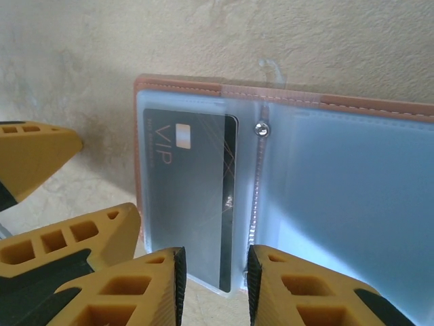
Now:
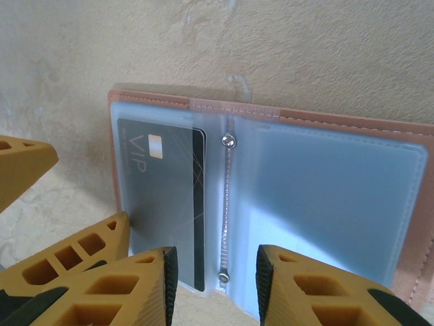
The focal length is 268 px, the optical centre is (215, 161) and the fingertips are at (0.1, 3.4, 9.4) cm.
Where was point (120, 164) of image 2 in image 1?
[143, 156]
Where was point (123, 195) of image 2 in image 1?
[144, 188]
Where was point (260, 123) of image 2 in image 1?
[298, 109]
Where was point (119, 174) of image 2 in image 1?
[142, 167]
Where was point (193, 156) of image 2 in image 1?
[225, 145]
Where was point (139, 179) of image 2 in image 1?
[163, 172]
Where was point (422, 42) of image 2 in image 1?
out of view
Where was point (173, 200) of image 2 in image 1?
[198, 194]
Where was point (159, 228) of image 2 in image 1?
[181, 222]
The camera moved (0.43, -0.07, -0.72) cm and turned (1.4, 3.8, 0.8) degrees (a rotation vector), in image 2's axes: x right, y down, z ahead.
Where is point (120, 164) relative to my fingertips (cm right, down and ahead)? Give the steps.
Same point in image 1: (143, 156)
Lens distortion: small
With the camera's turn undone = (143, 156) rotated by (-1.4, -3.8, -0.8) degrees = (124, 164)
Shift in x = 124 − 120 = 4 px, too small to triangulate
Depth by eye ≈ 15.2 cm
Right of the camera = (x − centre x) × depth ÷ focal length = (120 − 215) × 15.2 ÷ 268 = -5.4 cm
Down from the camera = (y − centre y) × depth ÷ focal length = (164 − 161) × 15.2 ÷ 268 = 0.2 cm
From the fingertips = (right, down, depth) − fingertips = (-5.4, 0.2, 15.2) − (0.1, 3.4, 9.4) = (-5.5, -3.2, 5.8) cm
Would closing now pinch that exact spot? no
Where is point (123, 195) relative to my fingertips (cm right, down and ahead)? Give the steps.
Same point in image 1: (144, 188)
Lens distortion: small
With the camera's turn undone = (144, 188) rotated by (-1.4, -3.8, -0.8) degrees = (125, 196)
Shift in x = 125 − 123 = 2 px, too small to triangulate
Depth by eye ≈ 15.9 cm
Right of the camera = (x − centre x) × depth ÷ focal length = (123 − 215) × 15.9 ÷ 268 = -5.5 cm
Down from the camera = (y − centre y) × depth ÷ focal length = (195 − 161) × 15.9 ÷ 268 = 2.0 cm
From the fingertips = (right, down, depth) − fingertips = (-5.5, 2.0, 15.9) − (0.1, 3.4, 9.4) = (-5.6, -1.4, 6.5) cm
Would closing now pinch that exact spot? no
